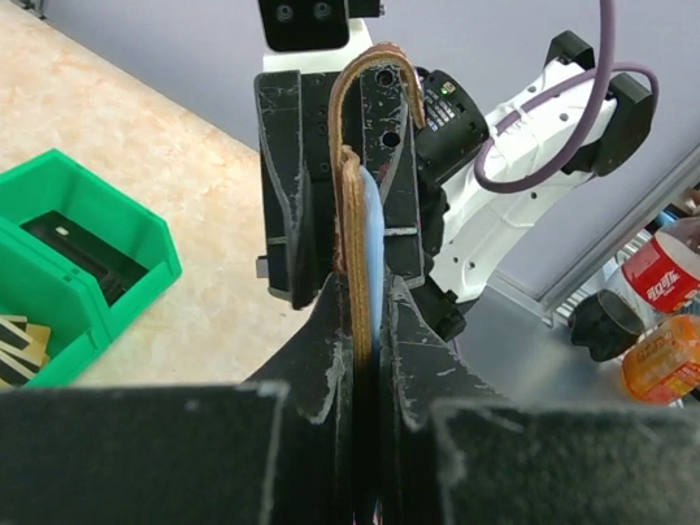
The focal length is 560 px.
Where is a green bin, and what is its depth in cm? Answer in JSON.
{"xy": [44, 186], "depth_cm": 57.8}
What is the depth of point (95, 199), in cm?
58.9
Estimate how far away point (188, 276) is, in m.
0.654
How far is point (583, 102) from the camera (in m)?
0.448
